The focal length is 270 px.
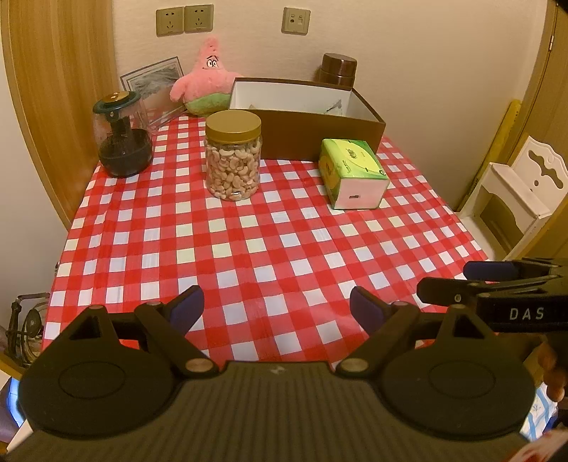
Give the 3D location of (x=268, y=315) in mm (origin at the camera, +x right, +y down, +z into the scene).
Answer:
(-11, 116, 329)

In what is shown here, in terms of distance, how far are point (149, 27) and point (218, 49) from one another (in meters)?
0.237

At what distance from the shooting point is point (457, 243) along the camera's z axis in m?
0.455

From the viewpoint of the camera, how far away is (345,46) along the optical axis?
29.15 inches

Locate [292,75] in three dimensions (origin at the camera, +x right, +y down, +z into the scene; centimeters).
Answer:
(5.4, -50.5, 79.4)

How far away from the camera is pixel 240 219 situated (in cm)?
45.1

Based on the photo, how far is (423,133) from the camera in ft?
3.568

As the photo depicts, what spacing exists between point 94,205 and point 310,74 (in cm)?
76.8

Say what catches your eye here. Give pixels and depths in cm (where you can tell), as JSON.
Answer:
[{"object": "brown canister", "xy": [337, 69], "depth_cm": 69.2}, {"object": "pink plush star toy", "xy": [204, 85], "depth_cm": 62.9}, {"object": "green soft tissue pack", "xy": [353, 172], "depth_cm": 43.5}, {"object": "red-checked table", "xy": [248, 249], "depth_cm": 40.5}, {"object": "brown open box", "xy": [304, 121], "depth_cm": 51.3}, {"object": "white chair", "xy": [511, 195]}]

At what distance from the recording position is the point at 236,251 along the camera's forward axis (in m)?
0.400

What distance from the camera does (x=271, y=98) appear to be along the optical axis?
70.4cm

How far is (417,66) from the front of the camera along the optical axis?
0.827 meters

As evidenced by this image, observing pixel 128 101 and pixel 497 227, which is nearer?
pixel 128 101

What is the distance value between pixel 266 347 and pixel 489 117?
1671 millimetres

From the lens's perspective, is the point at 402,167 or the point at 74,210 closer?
the point at 74,210

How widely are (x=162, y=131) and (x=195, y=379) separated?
71.7 cm

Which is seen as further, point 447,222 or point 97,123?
point 447,222

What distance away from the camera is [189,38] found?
621 mm
